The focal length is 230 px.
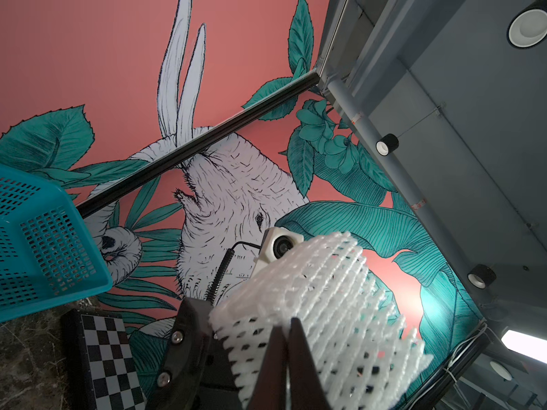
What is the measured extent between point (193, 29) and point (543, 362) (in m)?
1.104

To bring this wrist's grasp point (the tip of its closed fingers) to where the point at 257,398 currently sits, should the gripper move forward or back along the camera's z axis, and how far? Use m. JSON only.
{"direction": "back", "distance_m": 0.036}

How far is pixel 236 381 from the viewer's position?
0.111m

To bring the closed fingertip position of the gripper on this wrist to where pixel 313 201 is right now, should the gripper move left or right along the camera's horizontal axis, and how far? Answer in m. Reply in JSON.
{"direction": "right", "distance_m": 0.134}

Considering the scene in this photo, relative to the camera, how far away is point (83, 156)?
58.7 centimetres

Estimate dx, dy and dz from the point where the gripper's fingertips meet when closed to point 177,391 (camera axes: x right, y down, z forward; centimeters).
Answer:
(-6.2, 5.6, 4.6)

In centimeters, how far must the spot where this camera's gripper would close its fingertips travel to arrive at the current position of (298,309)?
1.9

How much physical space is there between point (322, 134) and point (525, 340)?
0.821 meters

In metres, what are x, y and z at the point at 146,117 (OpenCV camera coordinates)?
(-0.320, -0.209, 0.602)

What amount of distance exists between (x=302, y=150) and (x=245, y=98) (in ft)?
0.835

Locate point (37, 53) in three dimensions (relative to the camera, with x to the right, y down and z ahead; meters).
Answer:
(-0.362, -0.220, 0.370)

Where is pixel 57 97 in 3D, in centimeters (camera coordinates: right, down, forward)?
(-39.4, -18.6, 44.1)

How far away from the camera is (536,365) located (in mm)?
571

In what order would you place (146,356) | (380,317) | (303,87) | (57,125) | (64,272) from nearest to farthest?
1. (380,317)
2. (57,125)
3. (64,272)
4. (146,356)
5. (303,87)

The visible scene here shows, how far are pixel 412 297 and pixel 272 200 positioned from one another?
554 mm

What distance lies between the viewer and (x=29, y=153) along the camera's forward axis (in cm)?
49.9

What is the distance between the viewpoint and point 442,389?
2.255 feet

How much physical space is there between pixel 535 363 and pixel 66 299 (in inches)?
42.11

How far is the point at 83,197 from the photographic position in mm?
709

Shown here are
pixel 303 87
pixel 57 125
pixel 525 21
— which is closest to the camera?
pixel 57 125

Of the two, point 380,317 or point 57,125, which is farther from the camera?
point 57,125

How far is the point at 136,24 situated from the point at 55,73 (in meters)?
0.156

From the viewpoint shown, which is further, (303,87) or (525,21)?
(525,21)

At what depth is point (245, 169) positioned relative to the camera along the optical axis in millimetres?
805

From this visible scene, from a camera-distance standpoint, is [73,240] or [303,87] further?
[303,87]

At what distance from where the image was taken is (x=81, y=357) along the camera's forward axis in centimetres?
47.0

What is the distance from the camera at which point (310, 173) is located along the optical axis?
80.8cm
